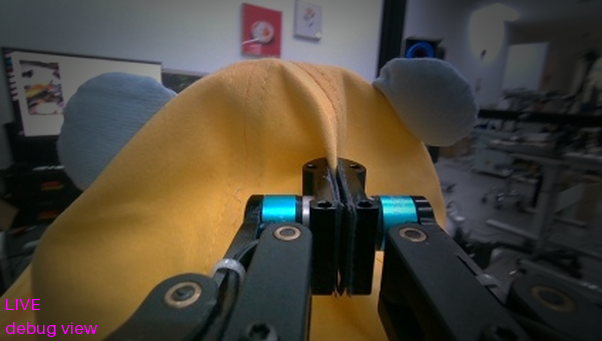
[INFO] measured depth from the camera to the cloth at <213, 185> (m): 0.15
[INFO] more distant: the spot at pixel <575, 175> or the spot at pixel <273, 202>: spot at pixel <575, 175>
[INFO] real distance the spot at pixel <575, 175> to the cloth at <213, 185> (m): 3.36
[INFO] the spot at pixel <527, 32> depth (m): 4.89
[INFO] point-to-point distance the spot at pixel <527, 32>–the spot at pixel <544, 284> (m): 6.42
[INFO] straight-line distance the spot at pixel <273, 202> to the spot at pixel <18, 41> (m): 3.05
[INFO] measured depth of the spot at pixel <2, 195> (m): 2.11
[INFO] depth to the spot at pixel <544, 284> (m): 0.06
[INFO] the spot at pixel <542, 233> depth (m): 2.26
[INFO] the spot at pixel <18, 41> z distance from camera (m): 2.19
